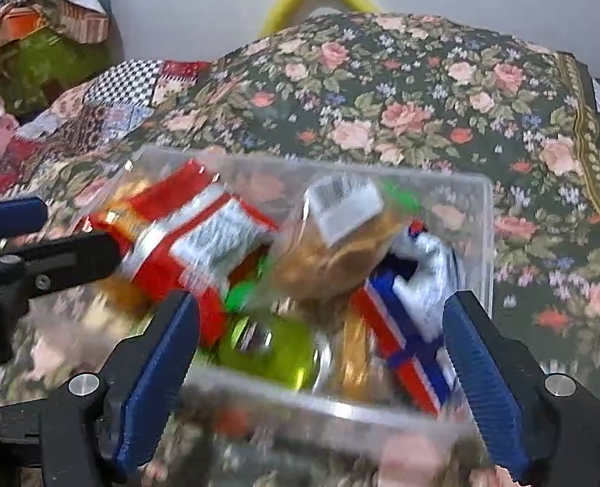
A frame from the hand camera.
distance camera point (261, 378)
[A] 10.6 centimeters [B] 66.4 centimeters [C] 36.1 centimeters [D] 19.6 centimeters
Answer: [D]
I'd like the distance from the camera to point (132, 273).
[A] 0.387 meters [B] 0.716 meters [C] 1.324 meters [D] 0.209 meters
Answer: [D]
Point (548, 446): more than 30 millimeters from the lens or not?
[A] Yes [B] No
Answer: [A]
